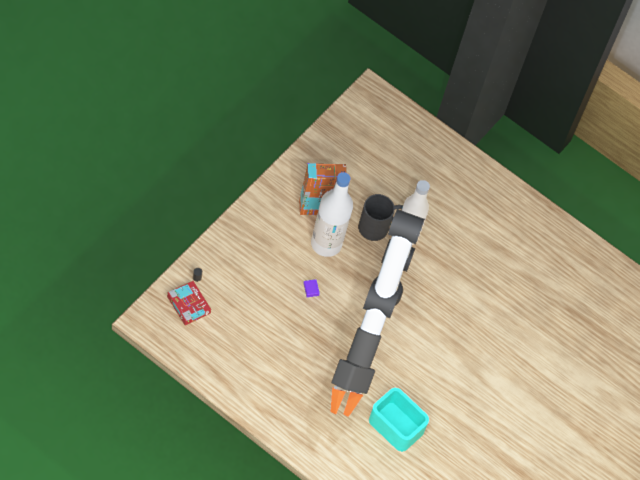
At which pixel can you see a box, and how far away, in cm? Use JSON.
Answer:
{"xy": [318, 185], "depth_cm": 472.8}

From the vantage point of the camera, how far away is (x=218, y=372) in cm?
460.9

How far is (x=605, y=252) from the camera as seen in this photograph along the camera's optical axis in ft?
16.088

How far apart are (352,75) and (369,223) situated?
141.6 cm

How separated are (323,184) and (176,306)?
0.451m

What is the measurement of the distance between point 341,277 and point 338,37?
5.160 ft

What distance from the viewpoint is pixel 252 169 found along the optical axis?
232.31 inches

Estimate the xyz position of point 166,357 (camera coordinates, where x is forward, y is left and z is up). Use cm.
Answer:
(461.1, 35.3, -27.0)

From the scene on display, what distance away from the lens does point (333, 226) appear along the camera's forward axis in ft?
15.328

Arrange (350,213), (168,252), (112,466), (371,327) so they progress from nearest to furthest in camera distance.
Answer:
(371,327) → (350,213) → (112,466) → (168,252)

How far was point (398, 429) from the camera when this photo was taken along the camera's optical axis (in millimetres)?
4593

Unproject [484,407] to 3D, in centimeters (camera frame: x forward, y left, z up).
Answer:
(465.2, -38.2, -38.9)

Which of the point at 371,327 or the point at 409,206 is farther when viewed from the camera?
the point at 409,206

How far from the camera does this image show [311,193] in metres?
4.759

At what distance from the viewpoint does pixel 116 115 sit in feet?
19.464

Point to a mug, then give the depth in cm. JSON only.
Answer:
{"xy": [376, 217], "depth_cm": 486.4}

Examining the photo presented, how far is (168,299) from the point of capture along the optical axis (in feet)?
15.370

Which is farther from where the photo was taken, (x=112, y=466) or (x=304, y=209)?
(x=112, y=466)

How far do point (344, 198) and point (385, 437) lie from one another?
555mm
